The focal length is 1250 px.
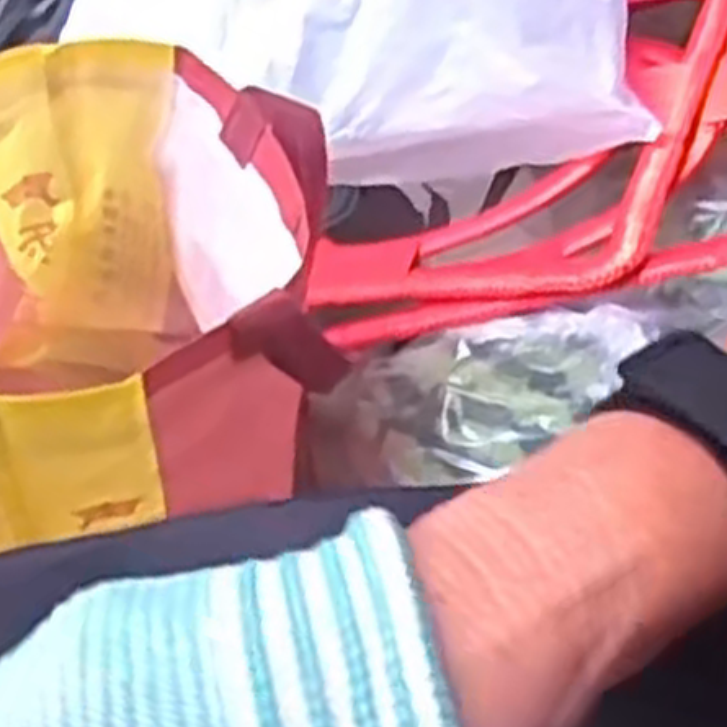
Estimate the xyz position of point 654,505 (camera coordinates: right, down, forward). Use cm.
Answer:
(5.4, 2.6, 24.0)

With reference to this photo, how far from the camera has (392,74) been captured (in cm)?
68.2

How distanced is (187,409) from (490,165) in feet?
0.857

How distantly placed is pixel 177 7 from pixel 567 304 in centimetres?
29.8

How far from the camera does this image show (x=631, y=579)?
0.231 metres

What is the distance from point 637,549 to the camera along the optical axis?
0.769 ft

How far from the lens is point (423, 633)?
214 millimetres

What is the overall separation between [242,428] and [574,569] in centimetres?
33.9

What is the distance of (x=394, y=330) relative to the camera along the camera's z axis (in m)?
0.674

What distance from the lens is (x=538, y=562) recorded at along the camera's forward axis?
0.764 feet

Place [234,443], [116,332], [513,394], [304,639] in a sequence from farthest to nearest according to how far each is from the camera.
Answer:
[116,332]
[513,394]
[234,443]
[304,639]

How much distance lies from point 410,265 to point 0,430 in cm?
26.9

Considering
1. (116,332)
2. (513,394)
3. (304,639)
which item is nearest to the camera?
(304,639)

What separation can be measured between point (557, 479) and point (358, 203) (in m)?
0.527

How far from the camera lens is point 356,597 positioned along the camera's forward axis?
0.223 meters

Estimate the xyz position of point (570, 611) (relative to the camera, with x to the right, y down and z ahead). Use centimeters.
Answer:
(3.6, 4.3, 22.6)

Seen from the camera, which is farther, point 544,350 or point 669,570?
point 544,350

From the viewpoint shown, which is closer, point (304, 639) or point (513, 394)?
point (304, 639)

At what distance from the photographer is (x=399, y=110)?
0.691 meters

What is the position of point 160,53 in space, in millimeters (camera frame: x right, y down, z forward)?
(-100, -153, 606)

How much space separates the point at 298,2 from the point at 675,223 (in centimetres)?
24.9

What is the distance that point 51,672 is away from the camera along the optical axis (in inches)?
8.70
